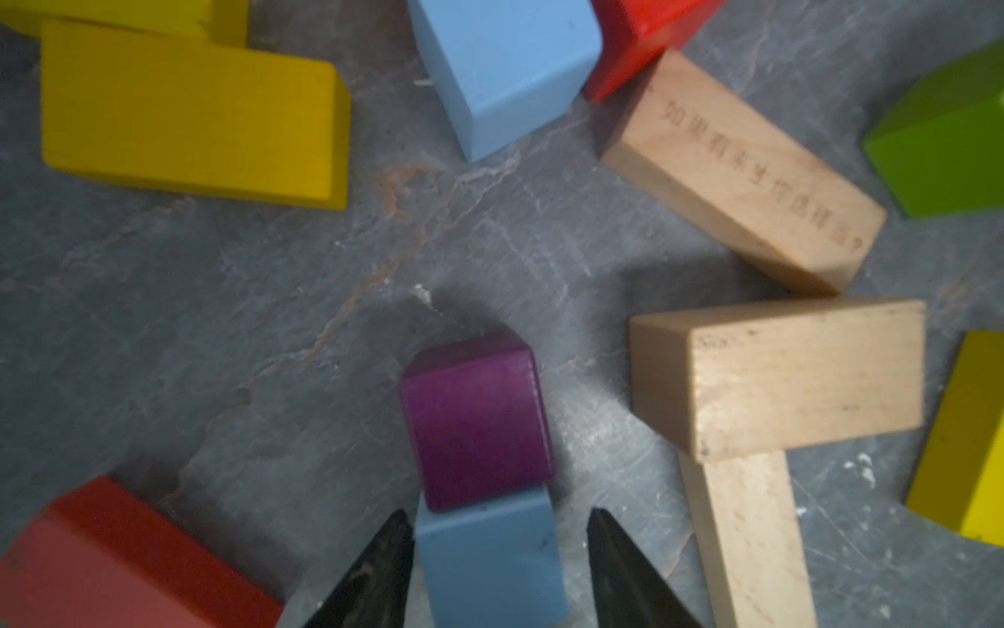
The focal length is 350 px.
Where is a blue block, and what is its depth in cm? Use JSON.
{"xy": [486, 546], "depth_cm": 7.6}
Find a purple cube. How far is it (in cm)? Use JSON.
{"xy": [472, 404], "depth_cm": 7.3}
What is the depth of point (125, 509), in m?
0.091
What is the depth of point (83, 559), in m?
0.082
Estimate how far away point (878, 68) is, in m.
0.106
